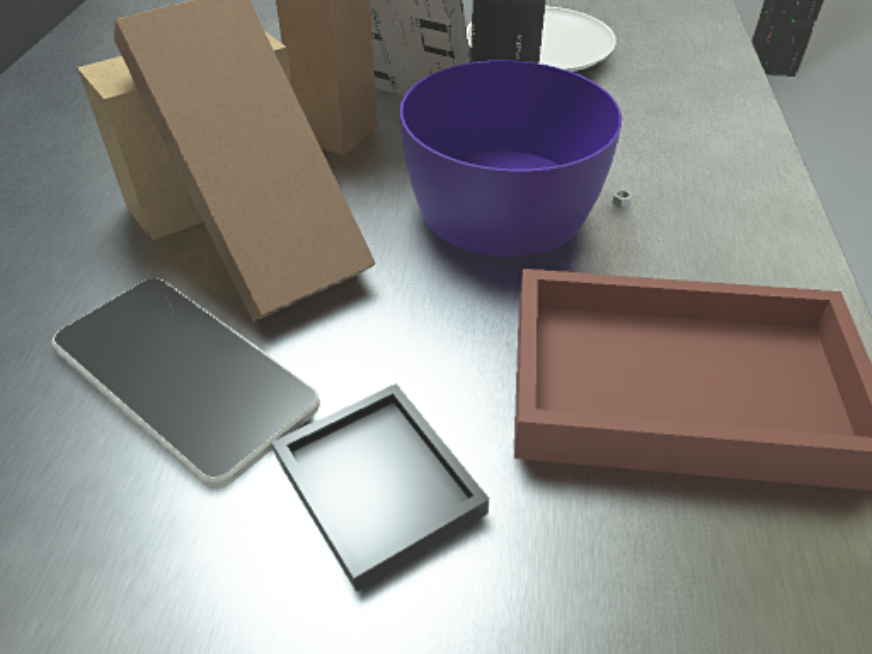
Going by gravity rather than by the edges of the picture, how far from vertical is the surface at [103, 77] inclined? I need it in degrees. 90
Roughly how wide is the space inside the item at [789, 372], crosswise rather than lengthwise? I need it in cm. 9.7
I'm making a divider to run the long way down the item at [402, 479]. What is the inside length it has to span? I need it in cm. 7.4
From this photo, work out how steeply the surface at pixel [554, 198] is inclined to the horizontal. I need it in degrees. 85
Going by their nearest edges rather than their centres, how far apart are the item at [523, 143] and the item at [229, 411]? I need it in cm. 14.4
